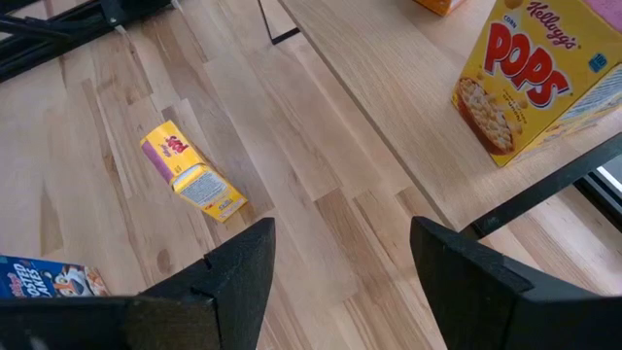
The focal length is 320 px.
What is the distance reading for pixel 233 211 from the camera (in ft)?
1.322

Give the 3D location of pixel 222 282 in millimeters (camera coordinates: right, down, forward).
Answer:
(-19, 22, 64)

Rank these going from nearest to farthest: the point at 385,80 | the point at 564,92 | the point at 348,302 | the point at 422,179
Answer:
the point at 564,92
the point at 422,179
the point at 385,80
the point at 348,302

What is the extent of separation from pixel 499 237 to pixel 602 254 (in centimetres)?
10.4

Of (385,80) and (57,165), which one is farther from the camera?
(57,165)

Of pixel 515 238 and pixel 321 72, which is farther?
pixel 321 72

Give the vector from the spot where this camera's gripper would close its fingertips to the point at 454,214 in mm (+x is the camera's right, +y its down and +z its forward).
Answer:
(89, 10, 118)

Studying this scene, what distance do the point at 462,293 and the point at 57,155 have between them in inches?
23.27

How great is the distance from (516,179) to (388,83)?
128mm

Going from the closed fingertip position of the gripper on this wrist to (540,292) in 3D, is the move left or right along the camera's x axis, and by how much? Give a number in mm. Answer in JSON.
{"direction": "right", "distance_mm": 30}

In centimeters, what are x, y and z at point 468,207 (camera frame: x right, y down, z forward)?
(11.1, 2.3, 22.8)

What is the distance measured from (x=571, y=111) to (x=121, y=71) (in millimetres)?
606

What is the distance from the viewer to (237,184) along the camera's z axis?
0.422m

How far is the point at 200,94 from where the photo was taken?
0.488 metres

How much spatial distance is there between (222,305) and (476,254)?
0.192ft

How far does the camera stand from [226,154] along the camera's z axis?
1.448 feet

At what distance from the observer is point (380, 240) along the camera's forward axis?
0.371m

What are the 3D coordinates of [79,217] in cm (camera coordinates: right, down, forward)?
(-32.8, 5.8, 43.0)

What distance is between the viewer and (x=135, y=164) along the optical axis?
45.2 cm

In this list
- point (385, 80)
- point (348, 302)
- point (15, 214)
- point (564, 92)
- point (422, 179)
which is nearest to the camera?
point (564, 92)

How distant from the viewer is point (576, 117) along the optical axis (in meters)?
0.186

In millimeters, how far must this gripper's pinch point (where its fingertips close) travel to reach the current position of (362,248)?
273

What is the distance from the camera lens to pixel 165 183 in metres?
0.434

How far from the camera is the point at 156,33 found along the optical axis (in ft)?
1.812

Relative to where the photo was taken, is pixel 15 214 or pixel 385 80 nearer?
pixel 385 80

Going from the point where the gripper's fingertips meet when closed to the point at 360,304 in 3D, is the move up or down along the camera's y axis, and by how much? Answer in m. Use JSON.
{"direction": "down", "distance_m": 0.125}

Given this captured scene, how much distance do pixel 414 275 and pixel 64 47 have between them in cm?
68.4
